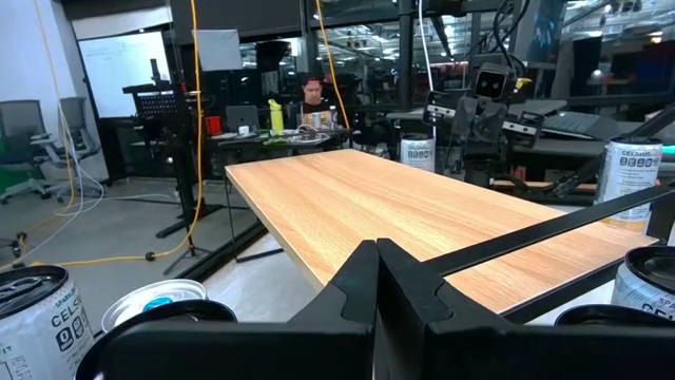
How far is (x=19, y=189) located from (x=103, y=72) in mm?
1689

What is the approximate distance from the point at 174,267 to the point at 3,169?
3.058 metres

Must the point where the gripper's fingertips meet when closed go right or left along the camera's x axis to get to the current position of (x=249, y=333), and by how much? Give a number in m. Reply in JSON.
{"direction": "left", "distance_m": 0.019}

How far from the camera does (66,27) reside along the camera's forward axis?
352.7 cm

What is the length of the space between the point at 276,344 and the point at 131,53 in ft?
14.250

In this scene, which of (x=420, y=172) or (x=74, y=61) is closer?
(x=420, y=172)

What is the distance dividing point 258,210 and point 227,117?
266.6cm

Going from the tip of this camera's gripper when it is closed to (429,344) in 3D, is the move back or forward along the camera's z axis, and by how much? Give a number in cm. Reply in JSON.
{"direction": "back", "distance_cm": 5.2}

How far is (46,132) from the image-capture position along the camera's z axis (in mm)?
3612

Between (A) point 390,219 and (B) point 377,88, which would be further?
(B) point 377,88

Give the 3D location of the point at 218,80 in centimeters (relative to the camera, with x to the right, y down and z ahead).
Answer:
(-120.9, -112.5, 337.8)

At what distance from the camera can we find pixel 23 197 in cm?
402.5

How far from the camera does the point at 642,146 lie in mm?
445

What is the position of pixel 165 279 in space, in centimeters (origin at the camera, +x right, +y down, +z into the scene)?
(-110.9, 53.8, 214.4)

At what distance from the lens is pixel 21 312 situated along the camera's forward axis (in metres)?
0.161

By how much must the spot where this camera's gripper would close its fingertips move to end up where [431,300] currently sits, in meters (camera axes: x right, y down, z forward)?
(0.008, 0.002, -0.043)

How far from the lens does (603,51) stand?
2.978 metres

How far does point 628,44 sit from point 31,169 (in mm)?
6030

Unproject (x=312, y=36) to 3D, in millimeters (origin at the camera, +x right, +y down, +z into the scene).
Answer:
(-283, -1602, 3459)

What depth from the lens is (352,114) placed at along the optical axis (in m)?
3.308

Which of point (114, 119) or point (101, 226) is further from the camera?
point (114, 119)

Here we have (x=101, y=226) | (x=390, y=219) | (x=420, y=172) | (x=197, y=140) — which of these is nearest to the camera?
(x=390, y=219)

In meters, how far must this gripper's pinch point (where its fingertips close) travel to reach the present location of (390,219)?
0.147

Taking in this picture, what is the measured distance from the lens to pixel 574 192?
67.5cm

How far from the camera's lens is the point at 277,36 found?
3520 mm

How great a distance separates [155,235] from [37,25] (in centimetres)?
264.2

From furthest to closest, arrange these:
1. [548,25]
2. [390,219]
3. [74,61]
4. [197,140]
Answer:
[74,61], [197,140], [548,25], [390,219]
